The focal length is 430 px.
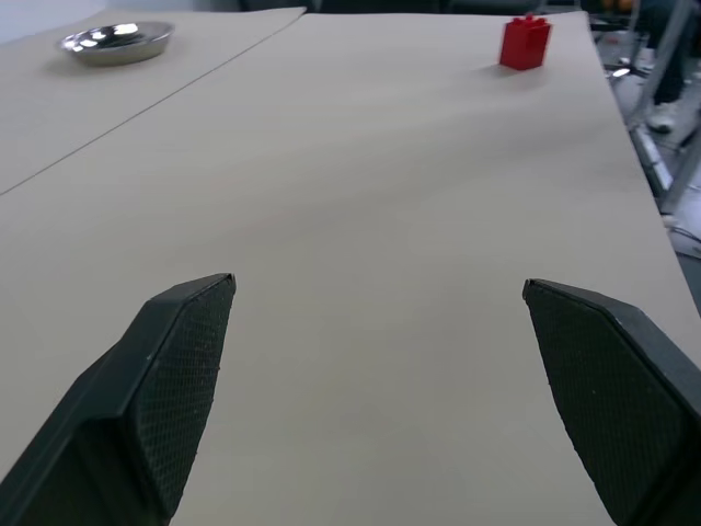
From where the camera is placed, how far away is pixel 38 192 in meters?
0.30

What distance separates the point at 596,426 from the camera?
7.3 cm

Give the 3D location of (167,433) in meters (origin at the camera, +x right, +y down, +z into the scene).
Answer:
(-0.028, 0.026, 0.066)

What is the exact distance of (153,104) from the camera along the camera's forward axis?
0.43m

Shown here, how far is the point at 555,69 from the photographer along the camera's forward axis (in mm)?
435

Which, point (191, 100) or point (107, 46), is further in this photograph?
point (107, 46)

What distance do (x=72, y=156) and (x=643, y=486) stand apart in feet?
1.34

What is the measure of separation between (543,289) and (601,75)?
42.7 centimetres

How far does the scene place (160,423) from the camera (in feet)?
0.21

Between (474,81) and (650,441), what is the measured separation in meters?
0.42

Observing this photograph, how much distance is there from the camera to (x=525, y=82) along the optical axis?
16.33 inches

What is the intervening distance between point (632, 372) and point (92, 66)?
2.201 feet

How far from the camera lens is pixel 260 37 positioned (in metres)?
0.62

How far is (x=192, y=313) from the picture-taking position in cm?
7.5

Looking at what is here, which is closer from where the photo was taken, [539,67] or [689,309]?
[689,309]

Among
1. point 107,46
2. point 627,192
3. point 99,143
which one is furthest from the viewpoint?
point 107,46

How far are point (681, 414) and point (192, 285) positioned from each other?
8.5 centimetres

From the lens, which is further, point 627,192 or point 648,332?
point 627,192

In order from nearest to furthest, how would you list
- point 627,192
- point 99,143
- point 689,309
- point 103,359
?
point 103,359, point 689,309, point 627,192, point 99,143

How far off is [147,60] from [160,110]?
7.67 inches

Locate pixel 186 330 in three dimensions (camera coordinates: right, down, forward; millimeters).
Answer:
(-28, 11, 72)

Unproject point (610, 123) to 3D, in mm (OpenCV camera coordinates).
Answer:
(204, -111, 336)

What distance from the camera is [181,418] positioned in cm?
7.0
